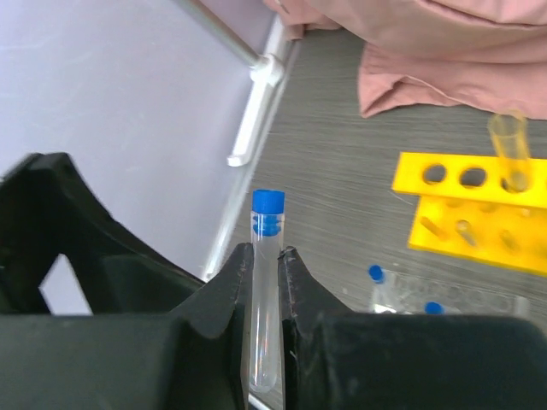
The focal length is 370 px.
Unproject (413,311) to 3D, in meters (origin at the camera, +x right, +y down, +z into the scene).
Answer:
(0.145, 0.111, 0.382)

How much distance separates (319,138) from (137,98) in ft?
0.88

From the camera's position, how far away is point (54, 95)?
0.46 meters

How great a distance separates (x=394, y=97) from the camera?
1.528ft

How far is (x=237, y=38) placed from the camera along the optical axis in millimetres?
608

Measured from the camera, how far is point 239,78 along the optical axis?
65.8 cm

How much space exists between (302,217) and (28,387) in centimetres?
48.9

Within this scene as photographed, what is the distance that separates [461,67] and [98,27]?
0.45m

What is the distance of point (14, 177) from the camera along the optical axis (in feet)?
0.52

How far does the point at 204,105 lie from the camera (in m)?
0.62

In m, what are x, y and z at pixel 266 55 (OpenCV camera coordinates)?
(-0.012, -0.257, 0.638)

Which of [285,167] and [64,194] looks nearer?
[64,194]

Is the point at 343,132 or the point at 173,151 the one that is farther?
the point at 173,151

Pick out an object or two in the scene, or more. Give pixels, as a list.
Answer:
- clear blue-capped tube [265,243]

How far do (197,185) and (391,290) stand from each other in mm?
368

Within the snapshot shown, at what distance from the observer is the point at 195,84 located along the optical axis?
0.60 meters

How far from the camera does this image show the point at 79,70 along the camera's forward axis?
1.539 feet

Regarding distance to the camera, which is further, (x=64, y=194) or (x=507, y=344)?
(x=64, y=194)
